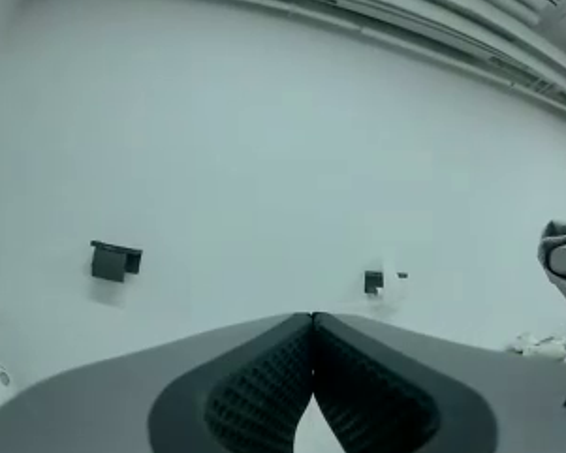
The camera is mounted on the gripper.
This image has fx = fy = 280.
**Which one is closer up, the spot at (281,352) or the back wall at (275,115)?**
the spot at (281,352)

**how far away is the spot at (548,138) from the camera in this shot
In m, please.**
1.891 m

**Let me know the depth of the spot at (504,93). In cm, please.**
184.4 cm

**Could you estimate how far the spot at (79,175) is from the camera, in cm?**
120.8 cm

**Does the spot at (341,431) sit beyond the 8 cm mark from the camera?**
yes

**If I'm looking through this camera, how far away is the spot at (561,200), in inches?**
70.8 in

